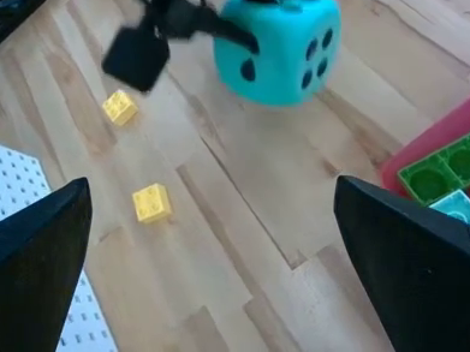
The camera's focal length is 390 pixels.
forward gap from the fingertips along the gripper's axis to the teal die at 277,76 = 204 mm
forward gap from the fingertips along the gripper's axis to the blue block at 456,206 = 131 mm
left or right from the gripper to the blue block at 456,206 = Right
the teal die at 277,76 side relative to gripper (left/right) = Right
